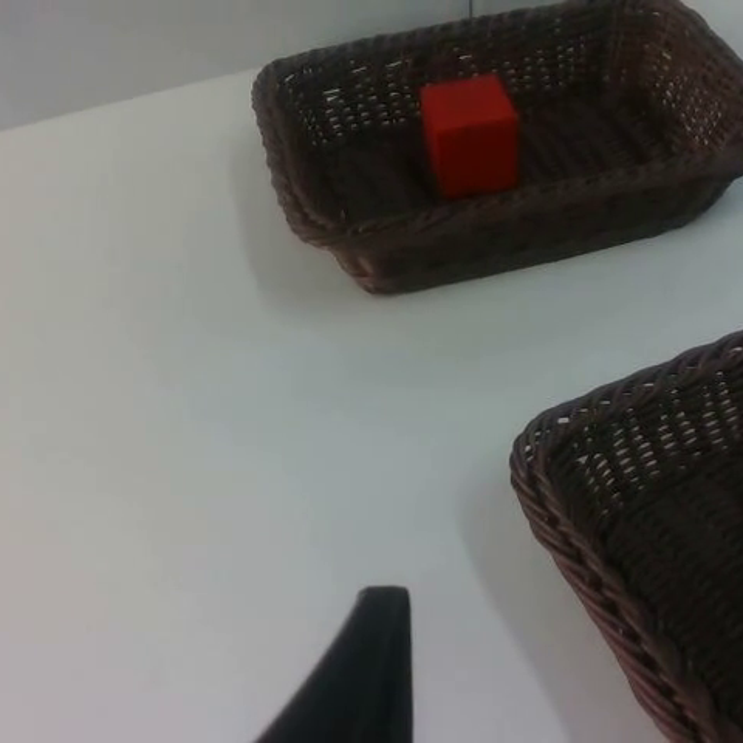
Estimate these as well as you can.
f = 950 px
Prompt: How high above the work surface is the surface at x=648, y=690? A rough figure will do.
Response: 6 cm

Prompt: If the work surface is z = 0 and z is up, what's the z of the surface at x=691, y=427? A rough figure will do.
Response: 3 cm

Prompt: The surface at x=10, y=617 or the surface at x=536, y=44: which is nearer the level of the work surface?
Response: The surface at x=10, y=617

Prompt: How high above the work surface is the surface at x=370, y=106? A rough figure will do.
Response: 4 cm

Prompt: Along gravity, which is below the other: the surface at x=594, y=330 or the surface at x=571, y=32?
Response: The surface at x=594, y=330

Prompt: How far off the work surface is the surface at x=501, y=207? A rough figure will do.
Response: 7 cm

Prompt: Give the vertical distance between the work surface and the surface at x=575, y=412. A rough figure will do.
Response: 6 cm

